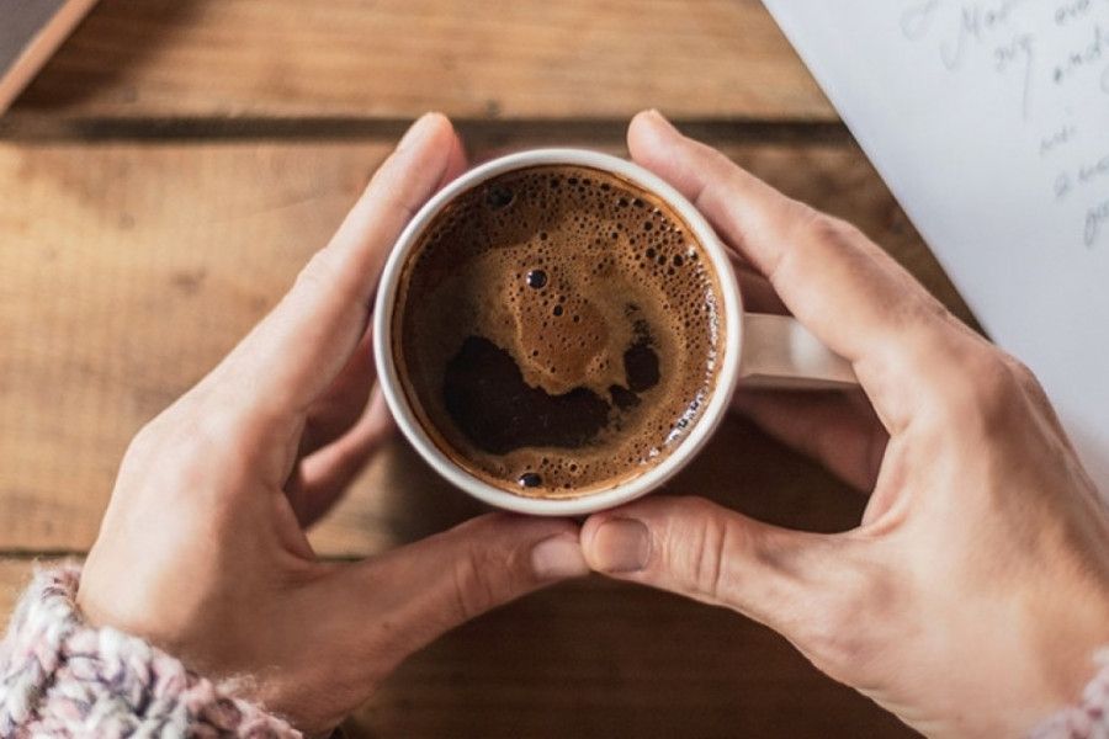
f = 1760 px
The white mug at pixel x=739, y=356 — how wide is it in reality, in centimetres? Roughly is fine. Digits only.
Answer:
8
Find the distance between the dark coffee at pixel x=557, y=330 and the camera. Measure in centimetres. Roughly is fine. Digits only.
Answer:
42
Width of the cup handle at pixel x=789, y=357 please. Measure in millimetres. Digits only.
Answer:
15
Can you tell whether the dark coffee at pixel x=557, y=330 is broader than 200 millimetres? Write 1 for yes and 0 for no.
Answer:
0
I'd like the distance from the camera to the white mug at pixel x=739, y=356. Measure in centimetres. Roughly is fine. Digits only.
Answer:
39
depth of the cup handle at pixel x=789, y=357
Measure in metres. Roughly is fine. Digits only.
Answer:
0.40
